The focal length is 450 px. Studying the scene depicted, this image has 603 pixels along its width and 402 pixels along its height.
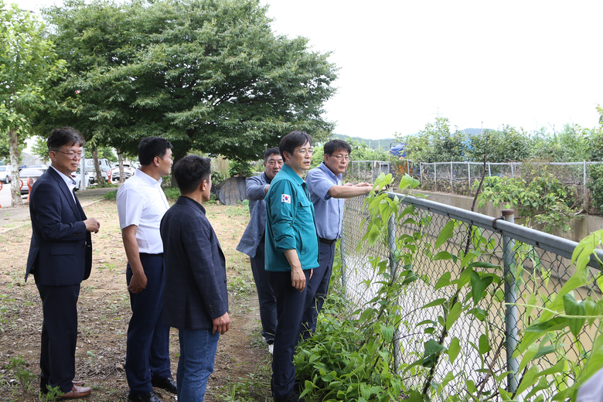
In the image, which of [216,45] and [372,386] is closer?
[372,386]

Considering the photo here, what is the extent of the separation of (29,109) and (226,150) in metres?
7.80

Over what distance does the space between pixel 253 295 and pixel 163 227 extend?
126 inches

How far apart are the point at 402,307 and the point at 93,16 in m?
19.1

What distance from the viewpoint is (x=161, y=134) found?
58.7ft

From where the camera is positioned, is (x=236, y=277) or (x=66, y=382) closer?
(x=66, y=382)

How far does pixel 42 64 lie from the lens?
12.5 meters

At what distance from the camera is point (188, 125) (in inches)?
707

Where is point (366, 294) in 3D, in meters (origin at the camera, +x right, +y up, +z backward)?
(0.61, -0.89, -4.27)

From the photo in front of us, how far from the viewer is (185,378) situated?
2.34 metres

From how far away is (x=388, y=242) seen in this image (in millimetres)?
2838

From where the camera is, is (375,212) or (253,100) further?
(253,100)

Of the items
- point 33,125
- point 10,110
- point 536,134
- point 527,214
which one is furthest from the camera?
point 33,125

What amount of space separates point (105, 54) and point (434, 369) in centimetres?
1924

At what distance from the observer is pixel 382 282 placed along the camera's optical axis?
100 inches

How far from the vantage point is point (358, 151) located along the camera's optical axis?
25.5 meters

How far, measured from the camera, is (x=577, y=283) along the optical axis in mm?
1010

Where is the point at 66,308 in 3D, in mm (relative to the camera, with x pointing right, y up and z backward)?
(-1479, -678, -2828)

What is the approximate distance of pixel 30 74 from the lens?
11945 millimetres

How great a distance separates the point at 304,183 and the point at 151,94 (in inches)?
662

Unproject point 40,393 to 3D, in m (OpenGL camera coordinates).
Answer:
(-1.69, -1.25, -2.91)

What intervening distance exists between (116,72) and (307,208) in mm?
16187

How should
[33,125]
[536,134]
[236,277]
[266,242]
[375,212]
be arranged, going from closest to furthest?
[375,212] → [266,242] → [236,277] → [536,134] → [33,125]
